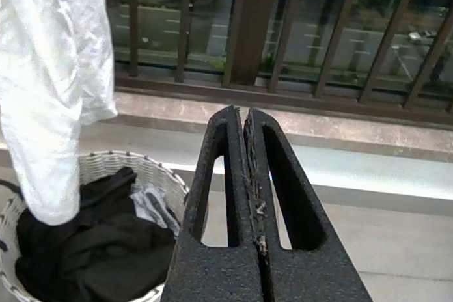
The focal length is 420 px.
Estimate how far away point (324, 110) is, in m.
1.133
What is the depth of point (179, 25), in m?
1.078
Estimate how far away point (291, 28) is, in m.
1.047
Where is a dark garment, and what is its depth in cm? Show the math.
Position in the image: (93, 261)
Edges: (21, 281), (153, 222)
Size in pixels = sqrt((153 - 21)^2 + (281 - 222)^2) = 145 px
True size ≈ 25.8 cm
Depth = focal length * true size / size in pixels = 420 * 25.8 / 145 = 74.7 cm
